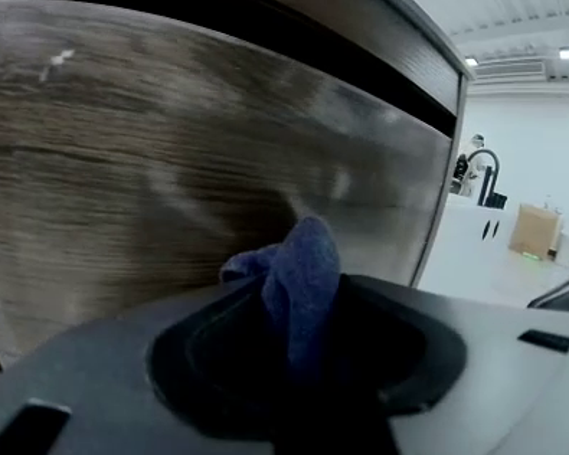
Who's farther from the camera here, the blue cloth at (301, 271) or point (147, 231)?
Point (147, 231) is deeper.

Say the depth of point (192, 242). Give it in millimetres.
107 mm, roughly.

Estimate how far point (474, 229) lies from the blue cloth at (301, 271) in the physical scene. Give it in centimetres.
109.5 cm

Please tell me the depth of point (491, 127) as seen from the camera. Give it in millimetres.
Approximately 2656 mm.

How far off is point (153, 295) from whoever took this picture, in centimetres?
10.9 cm, roughly.

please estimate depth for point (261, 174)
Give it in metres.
Close to 0.107 m.

